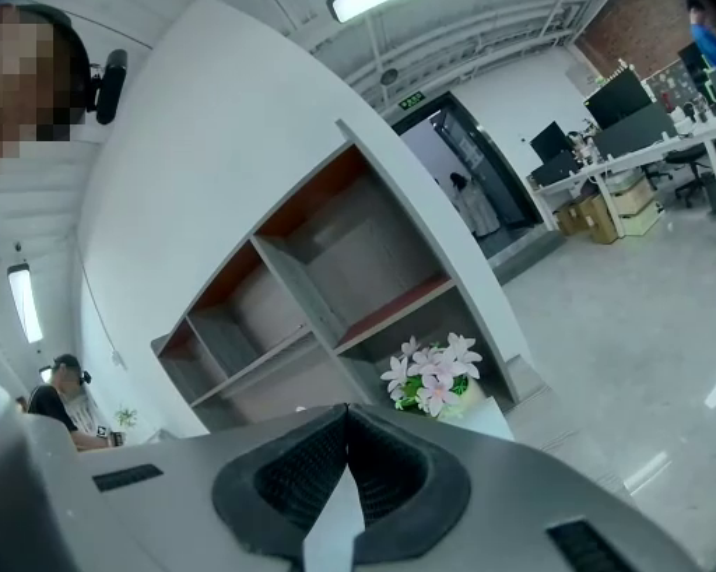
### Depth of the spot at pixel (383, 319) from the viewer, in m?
Roughly 0.361 m.

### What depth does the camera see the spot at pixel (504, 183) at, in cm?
Roughly 278.5 cm from the viewpoint.

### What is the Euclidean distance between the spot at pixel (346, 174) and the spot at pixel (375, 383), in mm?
Approximately 447 mm.

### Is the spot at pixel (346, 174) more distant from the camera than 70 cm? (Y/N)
N

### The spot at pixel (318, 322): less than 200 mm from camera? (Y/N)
N

